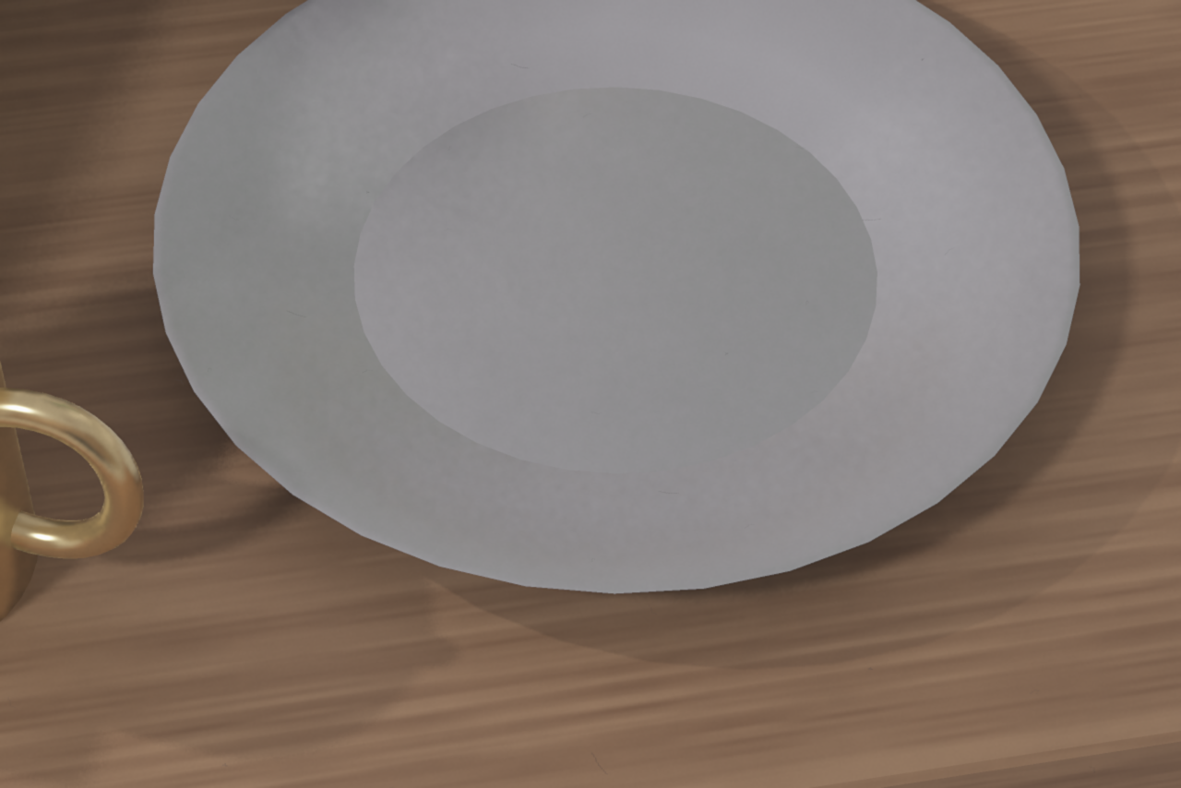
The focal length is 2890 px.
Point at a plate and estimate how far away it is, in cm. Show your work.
Location: (616, 276)
Endpoints: (158, 296), (1076, 296)
Apparent span = 1076 - 158 = 918 px
Actual span: about 25.6 cm
Depth = focal length * actual span / apparent span = 2890 * 25.6 / 918 = 80.6 cm
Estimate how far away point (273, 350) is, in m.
0.81
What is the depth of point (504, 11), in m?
0.90
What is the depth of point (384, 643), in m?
0.76
